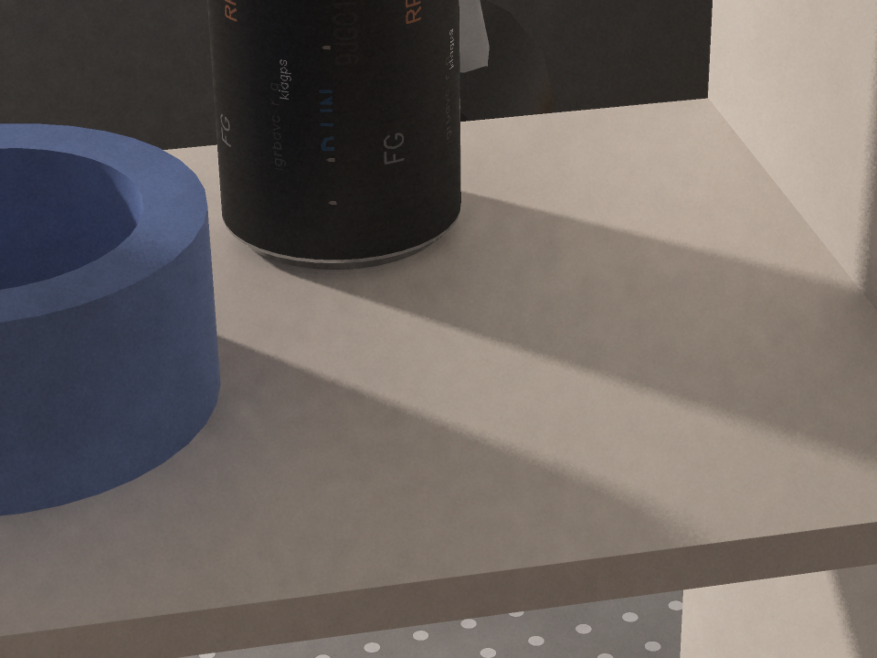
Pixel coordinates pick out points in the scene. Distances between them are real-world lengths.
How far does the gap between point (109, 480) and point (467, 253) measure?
14.0 cm

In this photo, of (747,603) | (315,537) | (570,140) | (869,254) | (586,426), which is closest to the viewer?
(315,537)

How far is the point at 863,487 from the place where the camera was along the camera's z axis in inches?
19.19

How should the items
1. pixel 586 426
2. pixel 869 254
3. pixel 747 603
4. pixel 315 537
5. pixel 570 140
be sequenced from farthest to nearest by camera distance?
pixel 747 603 → pixel 570 140 → pixel 869 254 → pixel 586 426 → pixel 315 537

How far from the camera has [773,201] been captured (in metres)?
0.615

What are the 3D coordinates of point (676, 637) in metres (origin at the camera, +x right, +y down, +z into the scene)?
(0.096, 0.124, 0.883)

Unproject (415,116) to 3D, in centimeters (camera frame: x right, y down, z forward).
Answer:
(-0.6, -5.5, 56.5)

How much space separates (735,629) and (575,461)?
235mm

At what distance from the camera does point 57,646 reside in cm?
44.8

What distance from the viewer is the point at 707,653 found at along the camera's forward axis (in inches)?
29.51

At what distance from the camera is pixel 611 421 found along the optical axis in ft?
1.684

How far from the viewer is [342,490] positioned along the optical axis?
48.9 centimetres

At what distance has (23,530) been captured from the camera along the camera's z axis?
0.477 meters

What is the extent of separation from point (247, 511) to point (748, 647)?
0.268 metres

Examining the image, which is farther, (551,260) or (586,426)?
(551,260)

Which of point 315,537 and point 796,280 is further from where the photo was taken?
point 796,280

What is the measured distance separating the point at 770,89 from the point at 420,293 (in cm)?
12.6

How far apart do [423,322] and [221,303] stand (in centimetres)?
5.4

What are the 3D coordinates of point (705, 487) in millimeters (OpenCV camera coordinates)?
(60, 35, 488)

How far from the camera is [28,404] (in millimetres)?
471

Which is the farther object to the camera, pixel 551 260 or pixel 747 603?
pixel 747 603

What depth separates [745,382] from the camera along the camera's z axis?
1.733 ft

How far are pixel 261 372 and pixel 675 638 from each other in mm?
390
